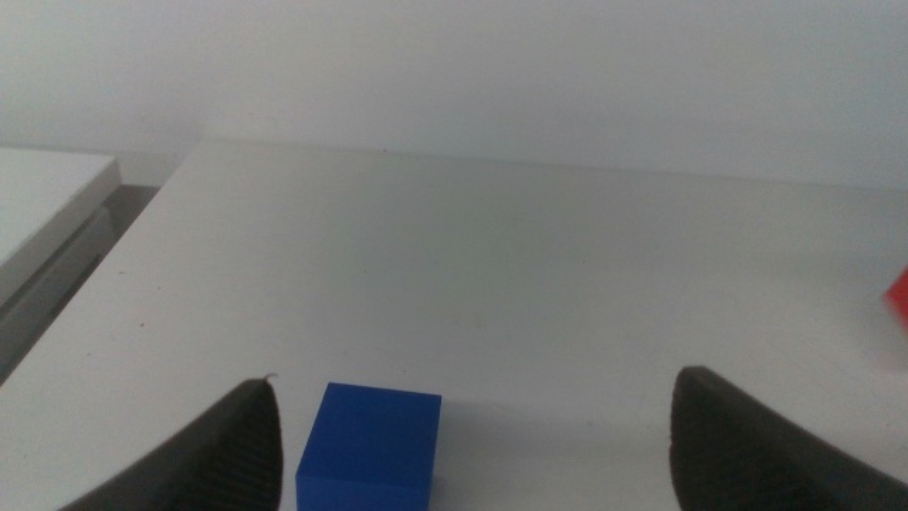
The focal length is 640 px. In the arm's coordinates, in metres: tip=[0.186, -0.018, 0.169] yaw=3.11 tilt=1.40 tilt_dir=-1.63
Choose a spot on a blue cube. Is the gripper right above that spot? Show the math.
Blue cube: at (371, 446)
Where the gripper would land: below the picture
Error right in the picture ≈ -0.025 m
Error up in the picture ≈ 0.093 m
Picture right, in the arm's axes = (cos(yaw), sin(yaw)) = (cos(3.11), sin(3.11)) = (-1.000, 0.032)
Picture up, in the arm's axes = (-sin(yaw), cos(yaw)) = (-0.032, -1.000)
Move = error right * picture right + error up * picture up = -0.025 * (-1.000, 0.032) + 0.093 * (-0.032, -1.000) = (0.022, -0.094) m
Goal = tip + move = (0.186, -0.018) + (0.022, -0.094) = (0.208, -0.112) m
Distance to move = sqrt(0.022^2 + (-0.094)^2) = 0.097 m
Lined up (within 0.02 m)? 0.097 >= 0.02, so no
